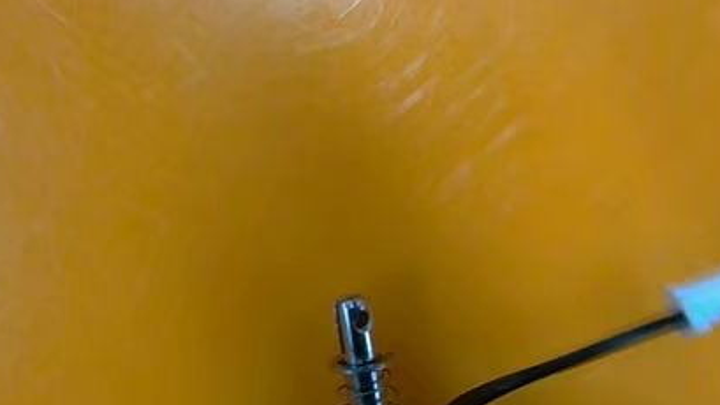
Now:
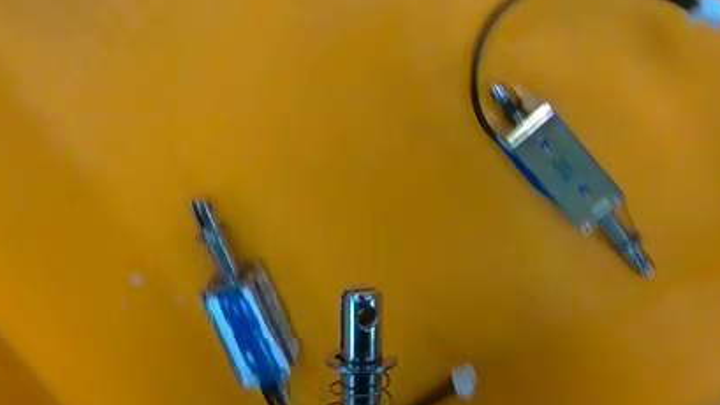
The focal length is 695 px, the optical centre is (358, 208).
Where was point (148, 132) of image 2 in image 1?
out of view
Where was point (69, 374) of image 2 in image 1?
out of view
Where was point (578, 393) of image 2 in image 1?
out of view
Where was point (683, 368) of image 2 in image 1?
out of view
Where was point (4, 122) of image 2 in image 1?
out of view
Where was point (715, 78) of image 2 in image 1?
out of view
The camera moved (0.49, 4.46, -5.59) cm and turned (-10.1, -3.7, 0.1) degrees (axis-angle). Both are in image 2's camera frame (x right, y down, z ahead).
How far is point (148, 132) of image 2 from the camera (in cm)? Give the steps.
Match in image 1: out of view, so can't triangulate
Depth: about 17.8 cm
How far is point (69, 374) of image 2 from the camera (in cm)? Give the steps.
Match in image 1: out of view, so can't triangulate
Depth: about 20.2 cm
